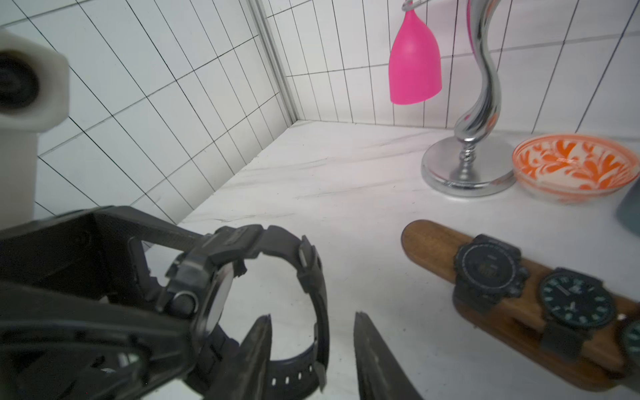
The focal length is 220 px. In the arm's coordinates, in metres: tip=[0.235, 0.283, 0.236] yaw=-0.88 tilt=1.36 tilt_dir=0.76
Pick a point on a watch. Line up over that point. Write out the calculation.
Watch: at (492, 275)
Going straight down, the gripper lands at: (312, 327)
Error right in the image ≈ 0.133 m
Error up in the image ≈ 0.076 m
Image right, in the arm's axes = (cos(yaw), sin(yaw)) = (cos(-0.88), sin(-0.88)) = (0.637, -0.771)
Image up, in the arm's axes = (-sin(yaw), cos(yaw)) = (0.771, 0.637)
Move = error right × image right + error up × image up = 0.133 × (0.637, -0.771) + 0.076 × (0.771, 0.637) = (0.143, -0.054) m
Goal = tip + move = (0.235, 0.283) + (0.143, -0.054) = (0.378, 0.229) m
Distance to move = √(0.143² + (-0.054)²) = 0.153 m
Lined up before the move (within 0.02 m)? 0.153 ≥ 0.02, so no
